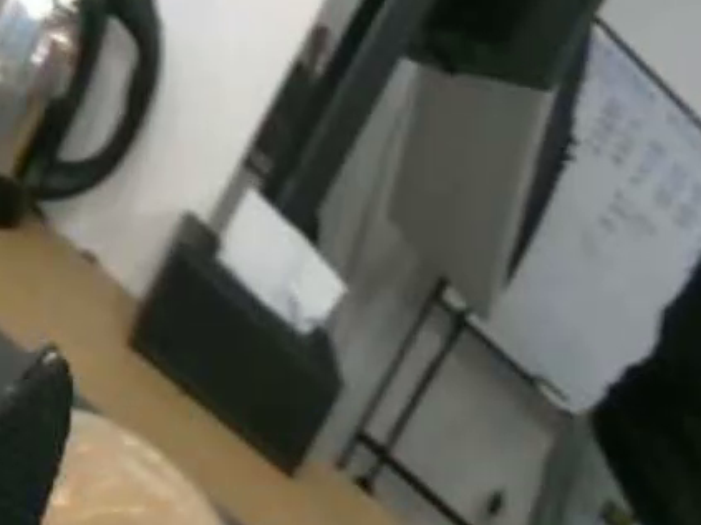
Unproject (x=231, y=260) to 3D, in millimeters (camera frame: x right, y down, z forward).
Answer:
(-125, 1, 851)

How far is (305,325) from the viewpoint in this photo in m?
0.864

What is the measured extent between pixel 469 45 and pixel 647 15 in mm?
2332

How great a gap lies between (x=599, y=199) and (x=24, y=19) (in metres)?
2.772

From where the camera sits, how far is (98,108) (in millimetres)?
859

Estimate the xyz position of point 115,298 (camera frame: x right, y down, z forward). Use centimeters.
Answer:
(-24.9, 3.1, 85.5)

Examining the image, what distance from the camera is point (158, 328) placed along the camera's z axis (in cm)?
79.1

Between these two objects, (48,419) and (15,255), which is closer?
(48,419)

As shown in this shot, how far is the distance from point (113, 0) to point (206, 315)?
0.252m

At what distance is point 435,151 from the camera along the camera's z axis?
86.15 inches

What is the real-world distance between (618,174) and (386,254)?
0.952 meters

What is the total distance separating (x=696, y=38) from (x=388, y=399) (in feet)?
5.191

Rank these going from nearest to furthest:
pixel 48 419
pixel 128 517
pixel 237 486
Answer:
pixel 48 419
pixel 128 517
pixel 237 486

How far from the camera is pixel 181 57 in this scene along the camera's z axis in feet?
2.909

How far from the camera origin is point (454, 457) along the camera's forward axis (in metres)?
3.391

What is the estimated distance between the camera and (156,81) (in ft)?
2.679

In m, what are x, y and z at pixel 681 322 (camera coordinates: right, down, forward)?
(0.574, 0.080, 1.412)

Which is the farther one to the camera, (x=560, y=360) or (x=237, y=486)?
(x=560, y=360)

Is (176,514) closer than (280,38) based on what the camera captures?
Yes

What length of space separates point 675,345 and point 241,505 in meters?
0.956

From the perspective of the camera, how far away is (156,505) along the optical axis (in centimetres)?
47.6

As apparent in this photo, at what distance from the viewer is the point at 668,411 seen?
1.375 m

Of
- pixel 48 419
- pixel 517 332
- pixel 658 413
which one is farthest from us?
pixel 517 332
